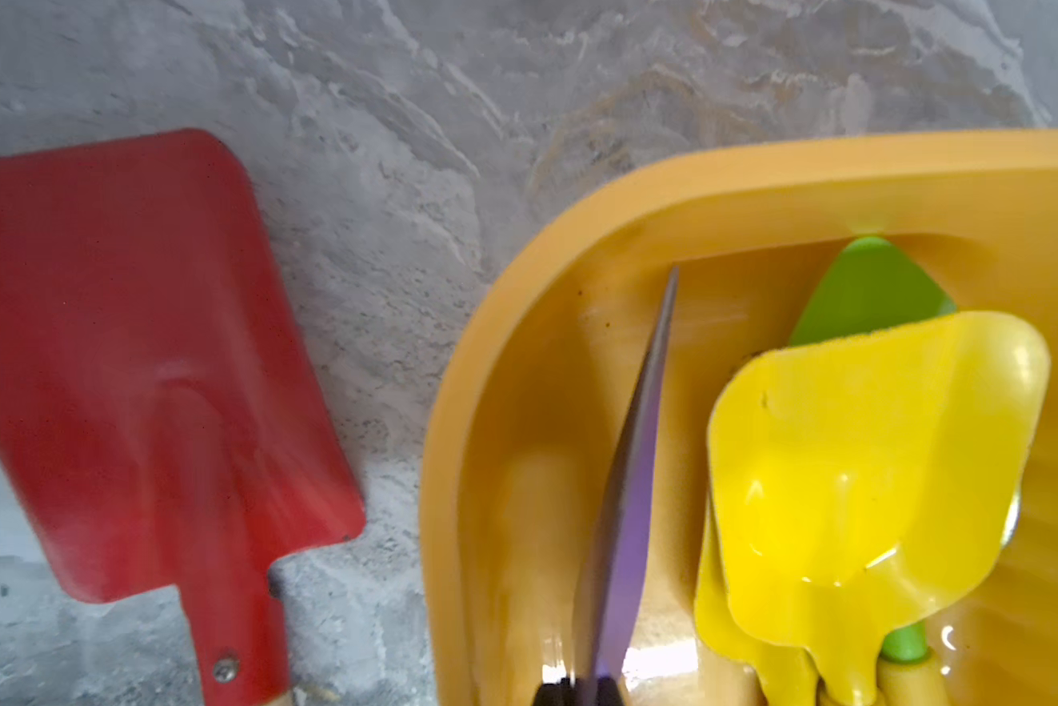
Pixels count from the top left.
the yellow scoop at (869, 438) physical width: 77 mm
